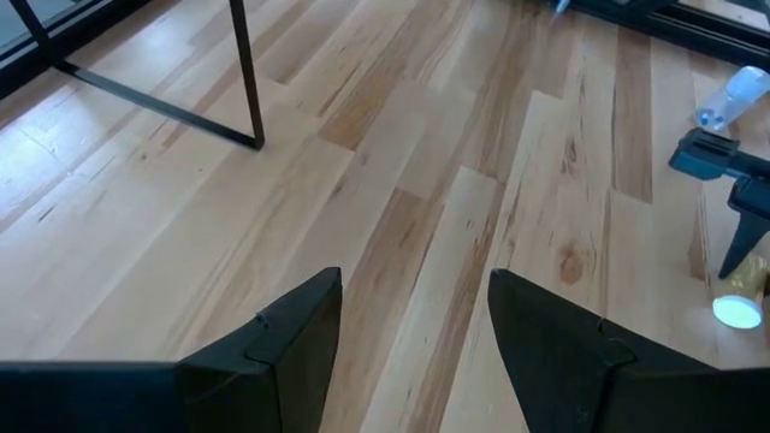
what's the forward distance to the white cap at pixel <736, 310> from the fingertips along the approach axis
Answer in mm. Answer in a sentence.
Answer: For the fingertips to be even with the white cap at pixel <736, 310>, the arm must advance 165 millimeters.
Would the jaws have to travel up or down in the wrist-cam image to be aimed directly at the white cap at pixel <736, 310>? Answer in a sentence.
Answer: In the wrist camera image, pointing straight at the white cap at pixel <736, 310> requires the gripper to move down.
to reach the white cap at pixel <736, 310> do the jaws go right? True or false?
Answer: True
